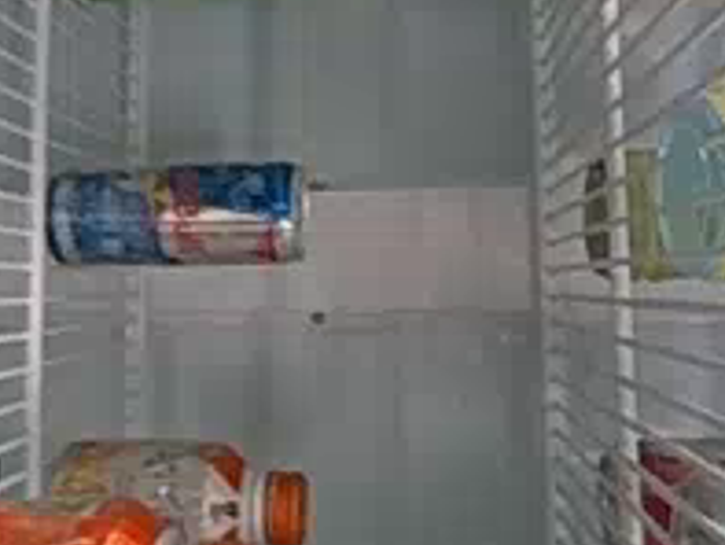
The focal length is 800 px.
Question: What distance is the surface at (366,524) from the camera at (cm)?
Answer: The depth is 55.4 cm.

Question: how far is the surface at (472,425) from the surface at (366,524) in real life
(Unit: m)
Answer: 0.099 m or so.

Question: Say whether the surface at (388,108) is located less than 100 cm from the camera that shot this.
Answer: yes

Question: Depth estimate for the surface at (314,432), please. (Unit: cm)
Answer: It's roughly 56.1 cm from the lens.

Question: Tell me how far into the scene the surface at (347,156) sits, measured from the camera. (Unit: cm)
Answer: Looks like 55.7 cm.

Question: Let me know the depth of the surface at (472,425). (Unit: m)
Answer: About 0.554 m from the camera.

